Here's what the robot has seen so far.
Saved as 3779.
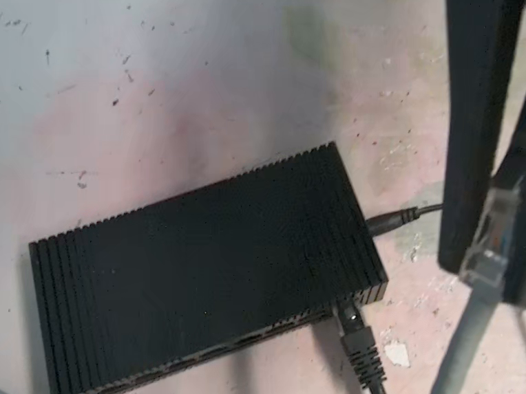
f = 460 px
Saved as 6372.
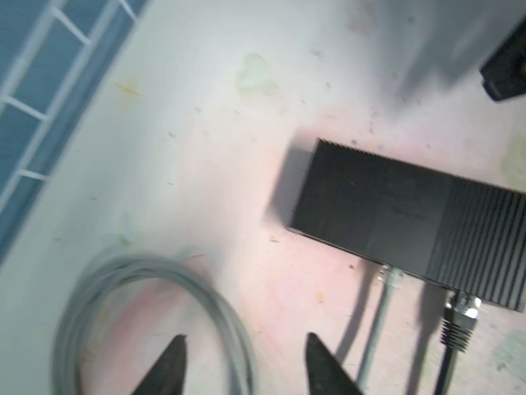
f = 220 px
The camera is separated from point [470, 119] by 18.8 cm.
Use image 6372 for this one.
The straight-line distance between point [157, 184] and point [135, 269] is 7.8 cm.
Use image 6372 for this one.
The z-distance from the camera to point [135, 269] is 19.3 cm.
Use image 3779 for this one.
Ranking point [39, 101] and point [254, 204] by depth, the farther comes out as point [39, 101].
